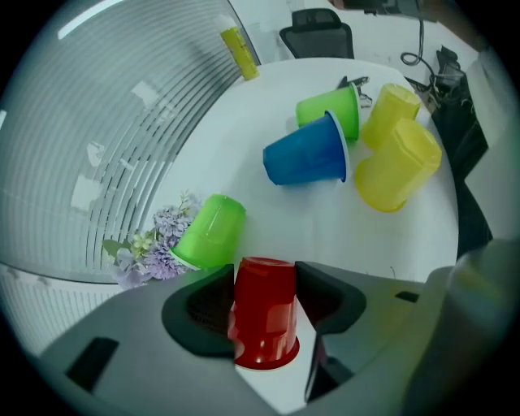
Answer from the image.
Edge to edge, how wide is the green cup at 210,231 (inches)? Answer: 2.1
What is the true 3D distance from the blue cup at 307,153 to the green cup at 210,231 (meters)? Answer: 0.110
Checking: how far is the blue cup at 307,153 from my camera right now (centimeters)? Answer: 9.6
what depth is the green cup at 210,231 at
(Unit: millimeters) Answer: 108
